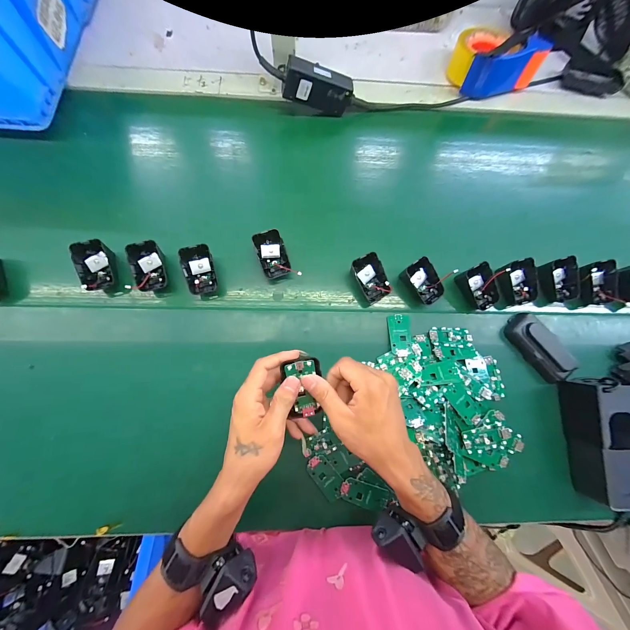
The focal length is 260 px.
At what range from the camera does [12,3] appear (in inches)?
15.07

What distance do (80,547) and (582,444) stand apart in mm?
853

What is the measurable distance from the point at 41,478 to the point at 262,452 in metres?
0.38

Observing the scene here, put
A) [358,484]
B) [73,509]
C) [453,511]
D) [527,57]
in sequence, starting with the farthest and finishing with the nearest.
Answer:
[527,57], [73,509], [358,484], [453,511]

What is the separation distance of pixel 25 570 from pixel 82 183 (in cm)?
81.9

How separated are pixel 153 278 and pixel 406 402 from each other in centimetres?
41.1

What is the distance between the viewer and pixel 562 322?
422 mm

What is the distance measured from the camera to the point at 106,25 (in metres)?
0.53

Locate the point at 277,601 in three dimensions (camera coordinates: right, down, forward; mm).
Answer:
(-33, 252, 233)

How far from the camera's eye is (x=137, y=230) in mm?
758

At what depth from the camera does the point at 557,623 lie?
220mm

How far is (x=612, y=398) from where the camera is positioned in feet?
1.14

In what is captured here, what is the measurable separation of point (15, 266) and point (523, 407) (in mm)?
838

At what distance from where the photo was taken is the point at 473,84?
0.50 m

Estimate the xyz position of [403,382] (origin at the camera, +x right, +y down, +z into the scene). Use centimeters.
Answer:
(12.4, 9.4, 37.2)

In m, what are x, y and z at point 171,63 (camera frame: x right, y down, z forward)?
(-0.275, -0.482, 0.507)

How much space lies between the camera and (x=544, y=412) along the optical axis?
0.41 meters

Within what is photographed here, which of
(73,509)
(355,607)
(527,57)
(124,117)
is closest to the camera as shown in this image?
(355,607)

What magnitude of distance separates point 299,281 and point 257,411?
56.5cm

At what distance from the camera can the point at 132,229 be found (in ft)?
2.47

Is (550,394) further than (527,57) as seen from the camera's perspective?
No

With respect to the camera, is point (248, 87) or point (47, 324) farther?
point (248, 87)

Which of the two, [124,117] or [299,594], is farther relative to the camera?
[124,117]
